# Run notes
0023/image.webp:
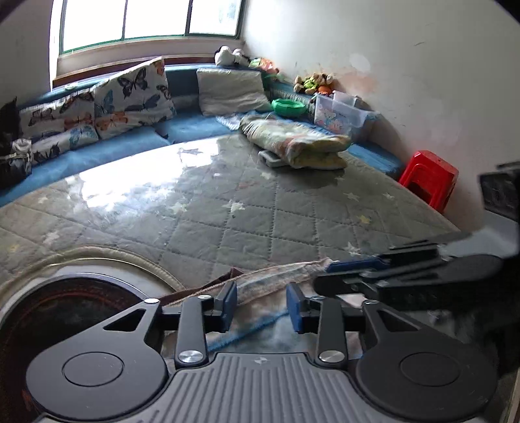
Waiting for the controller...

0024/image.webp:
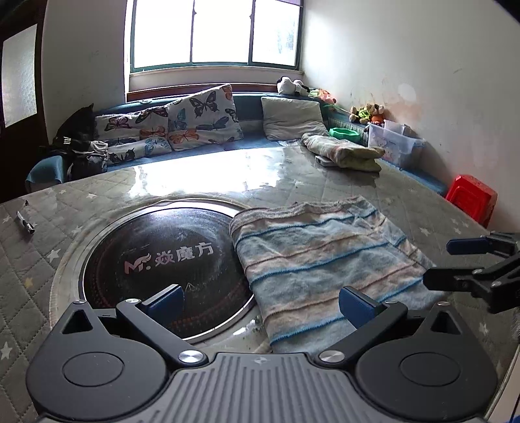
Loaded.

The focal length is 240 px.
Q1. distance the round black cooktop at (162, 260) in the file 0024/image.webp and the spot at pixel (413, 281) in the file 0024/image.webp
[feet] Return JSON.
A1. {"estimate_ft": 0.9}

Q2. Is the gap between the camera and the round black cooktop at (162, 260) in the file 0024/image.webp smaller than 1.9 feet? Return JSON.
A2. {"estimate": true}

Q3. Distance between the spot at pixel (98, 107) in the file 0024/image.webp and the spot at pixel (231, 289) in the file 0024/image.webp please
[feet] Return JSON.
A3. {"estimate_ft": 6.8}

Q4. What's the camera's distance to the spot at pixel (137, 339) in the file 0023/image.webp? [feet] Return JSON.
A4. {"estimate_ft": 0.2}

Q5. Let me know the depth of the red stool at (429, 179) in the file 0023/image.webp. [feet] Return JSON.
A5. {"estimate_ft": 3.7}

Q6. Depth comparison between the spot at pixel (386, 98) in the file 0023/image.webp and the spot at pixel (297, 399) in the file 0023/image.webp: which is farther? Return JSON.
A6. {"estimate": "spot at pixel (386, 98) in the file 0023/image.webp"}

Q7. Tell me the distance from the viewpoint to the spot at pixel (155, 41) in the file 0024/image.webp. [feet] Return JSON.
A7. {"estimate_ft": 6.1}

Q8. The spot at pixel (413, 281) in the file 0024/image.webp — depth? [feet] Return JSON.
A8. {"estimate_ft": 0.7}

